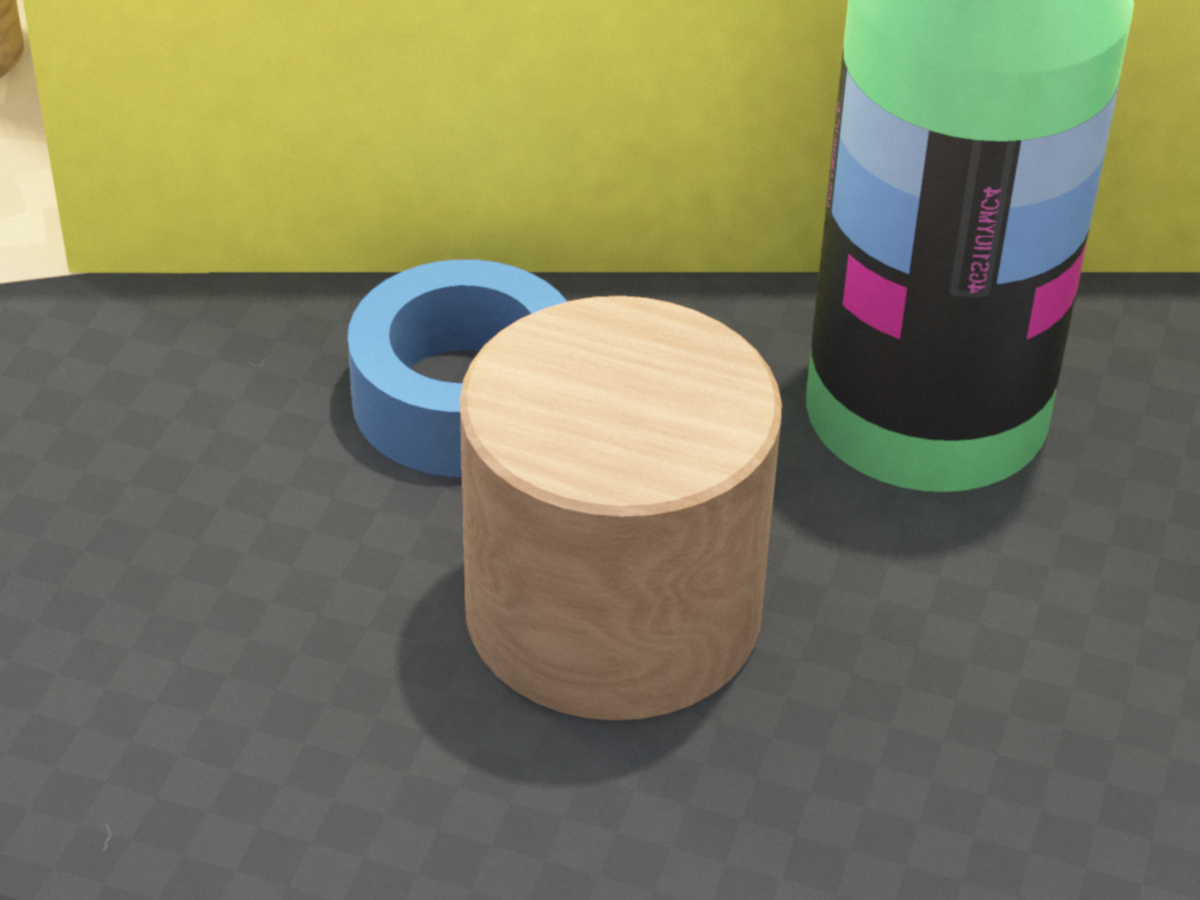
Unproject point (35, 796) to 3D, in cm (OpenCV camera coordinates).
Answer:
(-10.6, 6.5, 45.9)

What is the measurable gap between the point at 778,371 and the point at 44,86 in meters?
0.172

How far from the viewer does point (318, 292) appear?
56.5cm

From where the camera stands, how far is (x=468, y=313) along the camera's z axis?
1.786 feet

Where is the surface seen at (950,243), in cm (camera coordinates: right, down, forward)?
(6.8, -4.0, 47.6)

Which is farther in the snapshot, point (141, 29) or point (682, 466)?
point (141, 29)

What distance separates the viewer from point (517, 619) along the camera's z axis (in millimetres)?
463

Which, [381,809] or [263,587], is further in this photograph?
[263,587]

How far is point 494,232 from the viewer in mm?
563

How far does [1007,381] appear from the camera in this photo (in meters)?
0.503

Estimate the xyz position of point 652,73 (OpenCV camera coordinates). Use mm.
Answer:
(11, -82, 534)

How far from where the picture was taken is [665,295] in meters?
0.567

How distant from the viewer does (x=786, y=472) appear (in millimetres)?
526

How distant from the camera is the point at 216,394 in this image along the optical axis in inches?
21.25

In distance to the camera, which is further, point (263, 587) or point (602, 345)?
point (263, 587)

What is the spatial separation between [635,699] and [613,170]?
138 millimetres

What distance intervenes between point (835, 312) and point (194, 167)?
0.489 ft

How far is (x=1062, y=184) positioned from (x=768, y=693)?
0.114 m

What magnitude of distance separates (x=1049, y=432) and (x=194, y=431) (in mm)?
186

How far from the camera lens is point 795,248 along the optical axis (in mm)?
569

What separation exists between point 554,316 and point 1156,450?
0.146m
